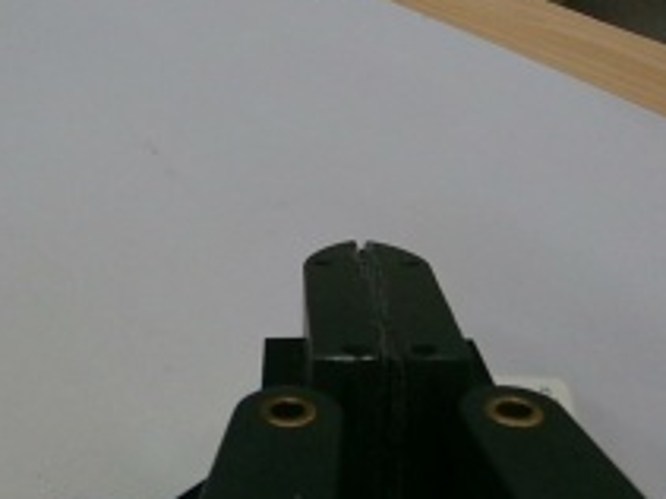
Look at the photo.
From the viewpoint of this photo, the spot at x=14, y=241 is 26.4 centimetres away.
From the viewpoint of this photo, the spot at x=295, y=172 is 29.6 centimetres away.
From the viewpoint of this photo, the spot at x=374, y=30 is 37.3 centimetres away.
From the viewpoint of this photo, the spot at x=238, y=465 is 6.3 centimetres away.
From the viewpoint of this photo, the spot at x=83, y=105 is 32.4 centimetres away.
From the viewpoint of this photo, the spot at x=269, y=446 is 6.6 centimetres away.
